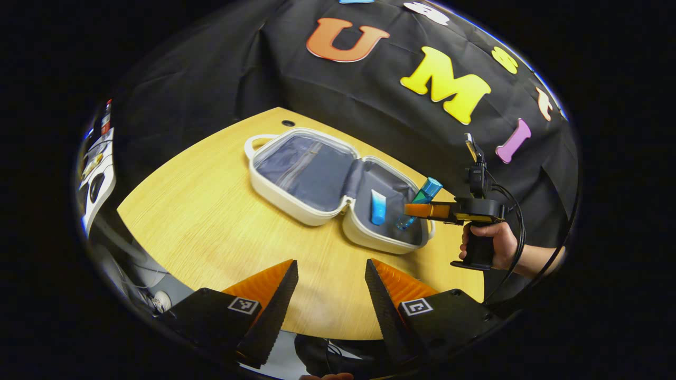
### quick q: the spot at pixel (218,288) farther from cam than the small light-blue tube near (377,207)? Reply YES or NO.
NO

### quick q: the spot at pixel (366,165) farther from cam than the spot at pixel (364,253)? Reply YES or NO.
YES

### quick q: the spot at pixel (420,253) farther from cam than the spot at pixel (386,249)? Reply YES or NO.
YES

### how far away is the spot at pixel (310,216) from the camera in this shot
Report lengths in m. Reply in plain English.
The depth is 0.28 meters.

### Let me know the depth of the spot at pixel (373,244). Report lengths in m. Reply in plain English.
It's about 0.30 meters away.

